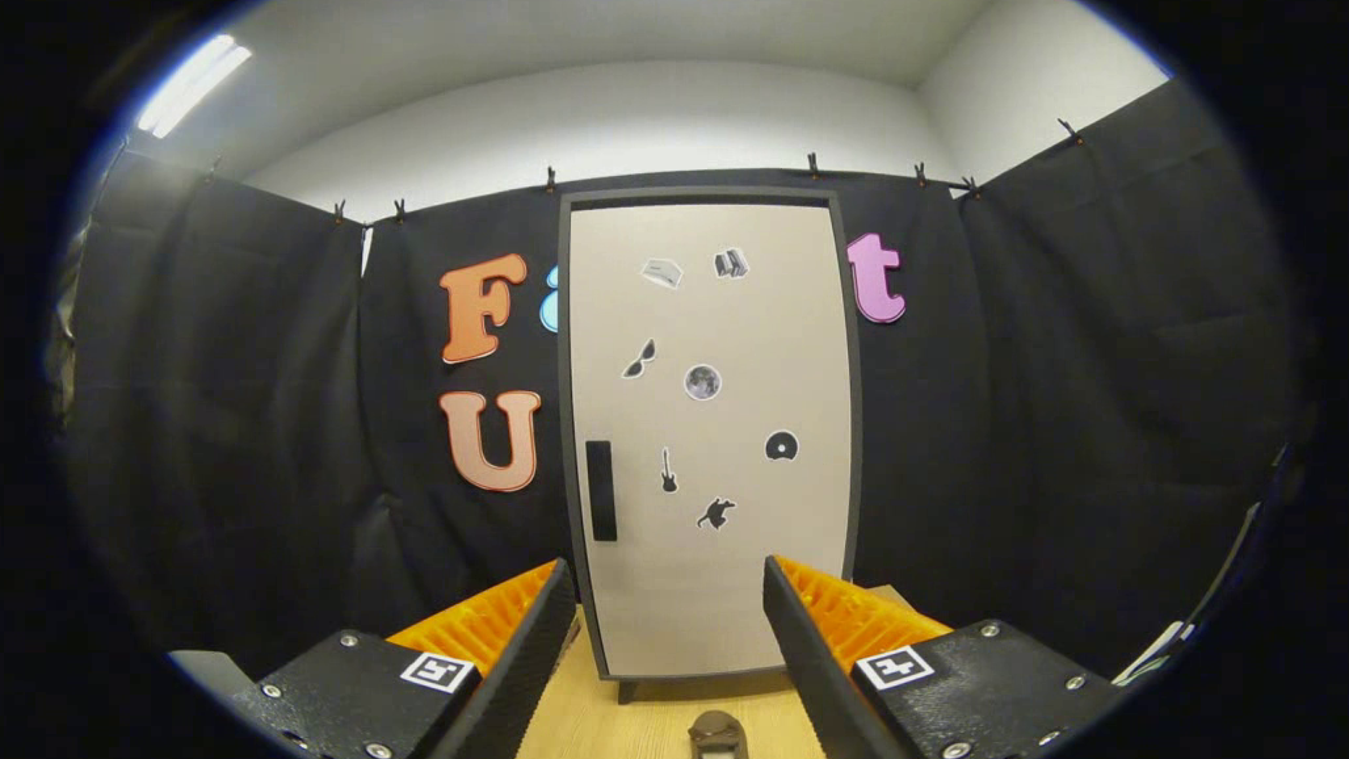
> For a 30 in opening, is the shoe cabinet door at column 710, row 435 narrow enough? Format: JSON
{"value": true}
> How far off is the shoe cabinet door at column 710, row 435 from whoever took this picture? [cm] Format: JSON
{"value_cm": 50.0}
